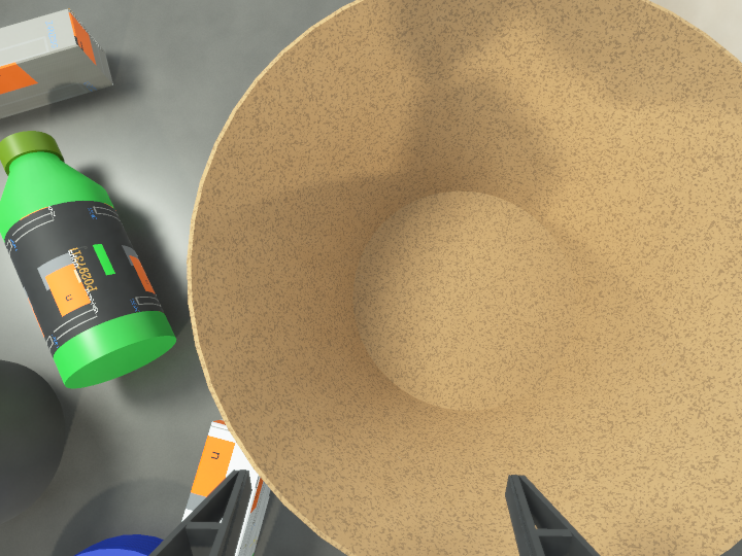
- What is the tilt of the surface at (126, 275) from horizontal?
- About 61 degrees
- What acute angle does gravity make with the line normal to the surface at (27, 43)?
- About 0 degrees
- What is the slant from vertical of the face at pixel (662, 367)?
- About 27 degrees
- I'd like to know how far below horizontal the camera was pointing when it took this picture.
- About 79 degrees
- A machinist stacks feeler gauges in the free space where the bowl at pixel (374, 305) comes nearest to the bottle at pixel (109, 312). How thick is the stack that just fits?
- About 72 millimetres
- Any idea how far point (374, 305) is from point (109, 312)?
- About 138 millimetres
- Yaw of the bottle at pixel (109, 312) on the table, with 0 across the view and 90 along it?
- About 61 degrees
